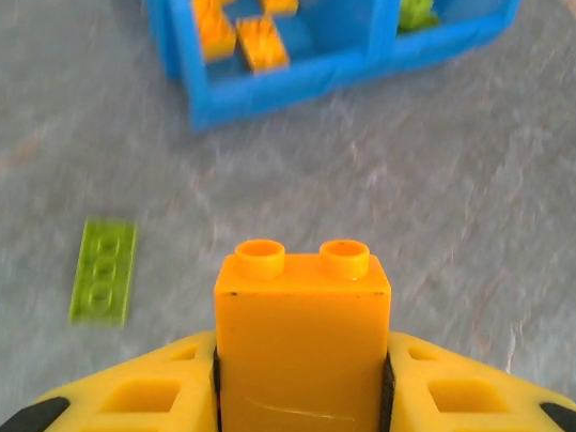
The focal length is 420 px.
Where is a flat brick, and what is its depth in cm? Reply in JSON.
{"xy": [104, 271], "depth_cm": 26.4}
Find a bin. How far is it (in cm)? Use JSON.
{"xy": [281, 87], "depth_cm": 30.2}
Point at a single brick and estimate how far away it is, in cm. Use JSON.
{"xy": [301, 353], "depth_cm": 7.5}
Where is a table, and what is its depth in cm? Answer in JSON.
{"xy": [494, 211], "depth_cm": 38.2}
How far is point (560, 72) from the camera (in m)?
0.465
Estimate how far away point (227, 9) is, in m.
0.368
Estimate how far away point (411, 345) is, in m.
0.083
